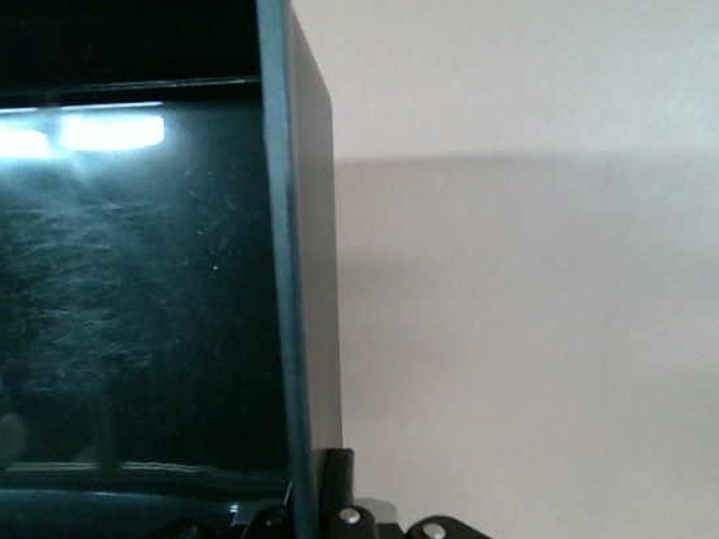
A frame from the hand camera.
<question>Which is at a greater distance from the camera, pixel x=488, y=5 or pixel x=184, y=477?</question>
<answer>pixel x=488, y=5</answer>
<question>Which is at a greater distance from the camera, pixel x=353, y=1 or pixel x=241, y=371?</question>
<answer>pixel x=353, y=1</answer>
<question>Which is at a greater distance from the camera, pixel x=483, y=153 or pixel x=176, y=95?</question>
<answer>pixel x=483, y=153</answer>
